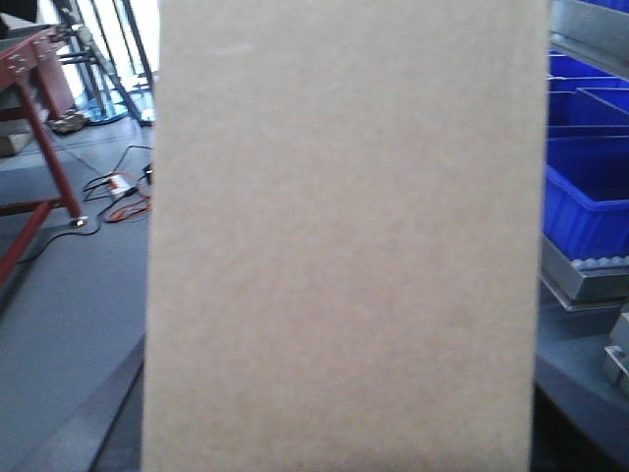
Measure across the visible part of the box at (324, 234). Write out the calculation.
Actual size: about 5.7 cm
Endpoints: (150, 229), (538, 242)
Apparent size = sqrt((538 - 150)^2 + (242 - 229)^2) = 388 px
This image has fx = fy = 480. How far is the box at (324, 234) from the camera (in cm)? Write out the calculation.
Distance = focal length * actual size / apparent size = 480 * 5.7 / 388 = 7.1 cm
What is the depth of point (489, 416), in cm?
7.2
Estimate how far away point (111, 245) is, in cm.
209.6
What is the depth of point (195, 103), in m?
0.07
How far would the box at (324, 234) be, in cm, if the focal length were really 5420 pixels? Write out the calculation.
Distance = focal length * actual size / apparent size = 5420 * 5.7 / 388 = 79.6 cm
